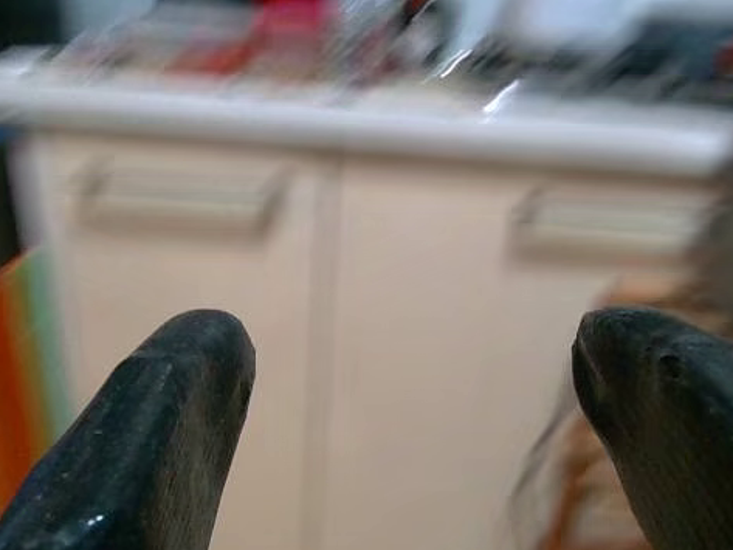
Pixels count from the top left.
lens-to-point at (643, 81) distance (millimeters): 896
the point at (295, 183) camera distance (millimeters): 638
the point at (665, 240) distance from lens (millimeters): 628
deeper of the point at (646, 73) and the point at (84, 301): point at (646, 73)
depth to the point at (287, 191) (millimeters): 642
